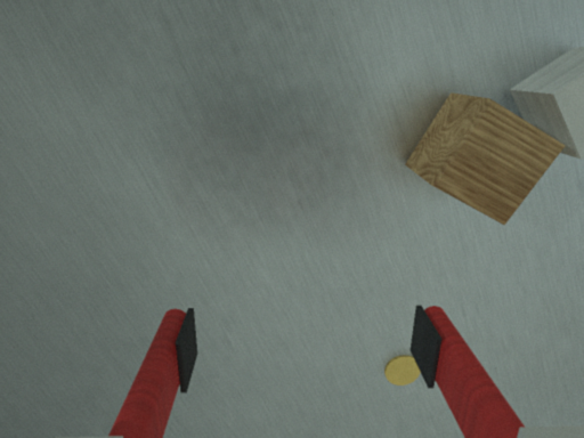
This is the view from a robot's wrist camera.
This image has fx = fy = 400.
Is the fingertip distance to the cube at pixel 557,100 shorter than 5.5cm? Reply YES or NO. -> NO
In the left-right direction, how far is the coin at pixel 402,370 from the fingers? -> right by 2.6in
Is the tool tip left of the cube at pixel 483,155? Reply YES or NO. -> YES
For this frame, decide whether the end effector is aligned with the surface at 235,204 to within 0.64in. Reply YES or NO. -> NO
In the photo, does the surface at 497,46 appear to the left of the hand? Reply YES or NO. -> NO
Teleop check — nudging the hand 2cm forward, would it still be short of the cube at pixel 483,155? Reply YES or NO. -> YES
